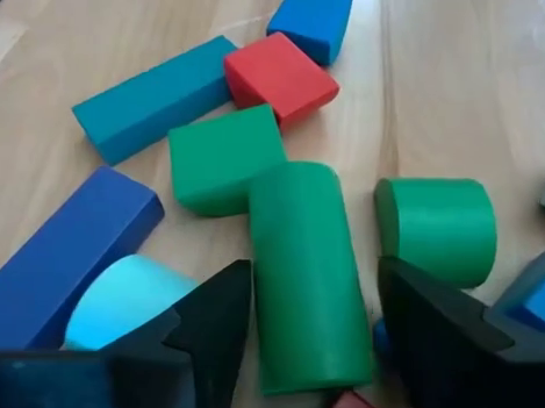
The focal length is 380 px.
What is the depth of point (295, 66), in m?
0.135
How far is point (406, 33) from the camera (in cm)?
17.0
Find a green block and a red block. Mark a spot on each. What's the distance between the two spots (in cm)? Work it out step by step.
Green block: at (226, 148), depth ≈ 11.9 cm
Red block: at (277, 78), depth ≈ 13.2 cm
Offset in the image plane ≈ 3.1 cm
Depth offset = 13.2 - 11.9 = 1.3 cm
Distance = √(offset in the image plane² + depth offset²) = √(3.1² + 1.3²) = 3.4 cm
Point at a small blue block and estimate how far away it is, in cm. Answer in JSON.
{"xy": [310, 19], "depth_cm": 15.0}
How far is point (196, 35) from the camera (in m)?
0.169
